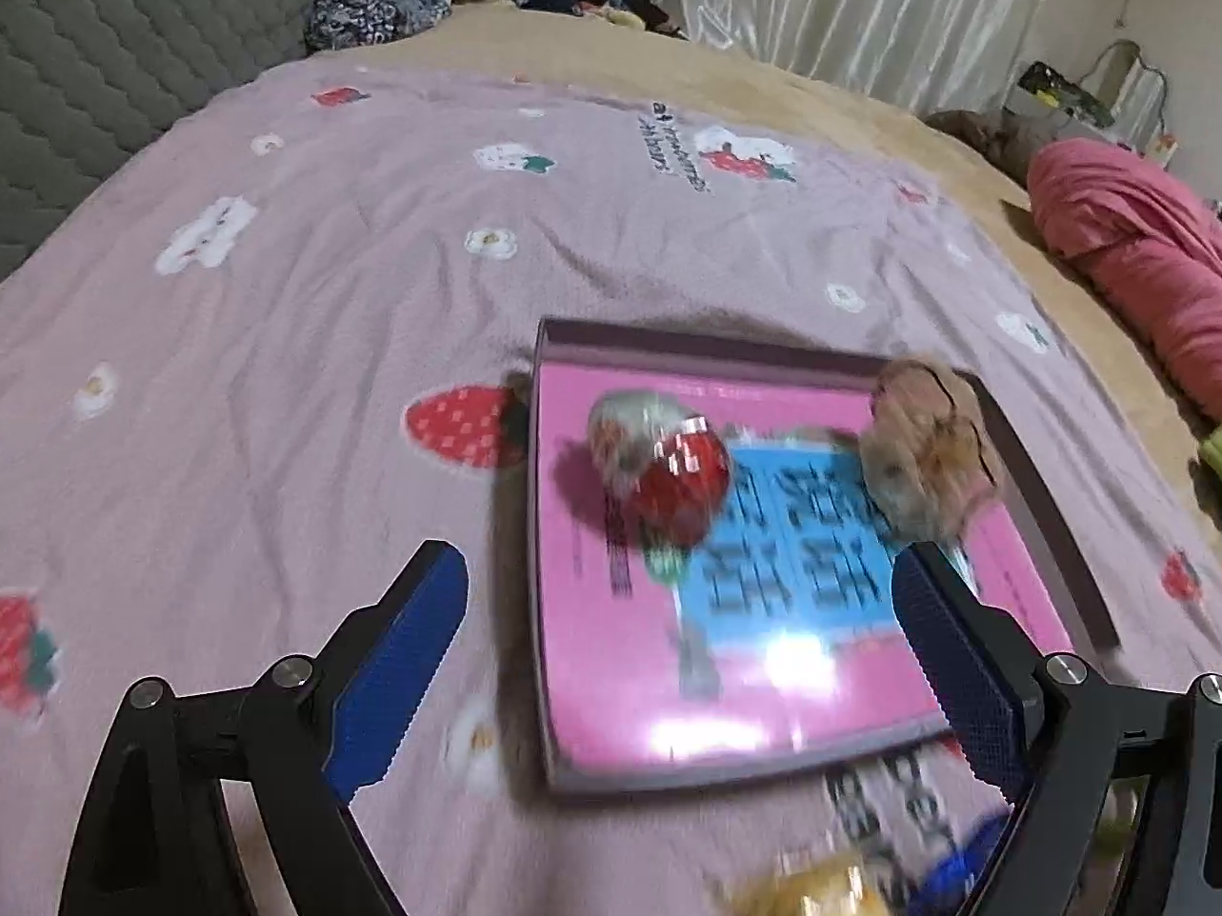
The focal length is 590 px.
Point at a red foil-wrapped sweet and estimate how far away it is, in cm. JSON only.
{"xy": [659, 457], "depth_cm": 23.8}
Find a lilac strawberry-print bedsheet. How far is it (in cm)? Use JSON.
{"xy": [247, 380], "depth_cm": 23.8}
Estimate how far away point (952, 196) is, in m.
0.878
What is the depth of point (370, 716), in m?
0.068
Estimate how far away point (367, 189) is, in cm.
38.4
